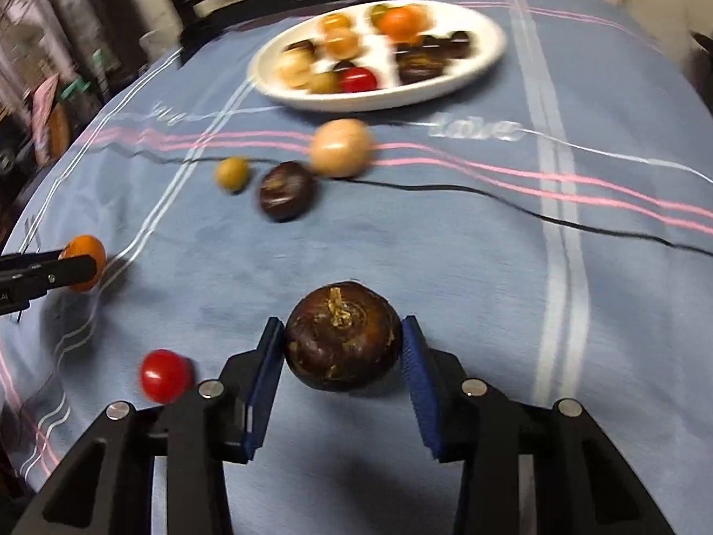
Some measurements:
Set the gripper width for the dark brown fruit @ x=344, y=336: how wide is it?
Close to 4.0 centimeters.
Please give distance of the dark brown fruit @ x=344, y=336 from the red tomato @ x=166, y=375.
roughly 11.1 centimeters
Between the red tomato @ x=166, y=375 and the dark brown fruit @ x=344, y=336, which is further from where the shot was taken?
The red tomato, I'd say.
